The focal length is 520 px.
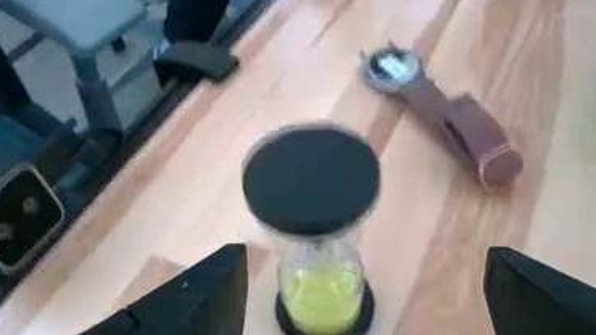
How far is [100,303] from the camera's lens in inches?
10.35

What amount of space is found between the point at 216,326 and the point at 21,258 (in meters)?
0.225

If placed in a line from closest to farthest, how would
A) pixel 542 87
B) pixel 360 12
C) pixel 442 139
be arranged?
pixel 442 139 < pixel 542 87 < pixel 360 12

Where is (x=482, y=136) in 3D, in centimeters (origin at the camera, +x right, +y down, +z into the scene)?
(10.1, -1.7, 28.2)

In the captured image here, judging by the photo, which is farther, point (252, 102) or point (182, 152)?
point (252, 102)

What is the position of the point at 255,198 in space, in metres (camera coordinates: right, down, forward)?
(-0.014, 0.010, 0.170)

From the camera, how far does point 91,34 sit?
1.714ft

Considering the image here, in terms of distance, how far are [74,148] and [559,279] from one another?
279 millimetres

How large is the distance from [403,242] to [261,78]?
0.542 feet

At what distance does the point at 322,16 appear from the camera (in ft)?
1.369

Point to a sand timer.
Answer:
[311, 237]

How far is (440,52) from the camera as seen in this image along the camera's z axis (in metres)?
0.373

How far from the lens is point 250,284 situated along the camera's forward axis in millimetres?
262

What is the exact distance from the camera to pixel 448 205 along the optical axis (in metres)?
0.282

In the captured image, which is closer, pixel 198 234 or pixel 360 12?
pixel 198 234

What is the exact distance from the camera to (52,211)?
0.919 feet

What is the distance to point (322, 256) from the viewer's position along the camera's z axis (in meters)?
0.197

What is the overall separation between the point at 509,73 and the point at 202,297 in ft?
1.066
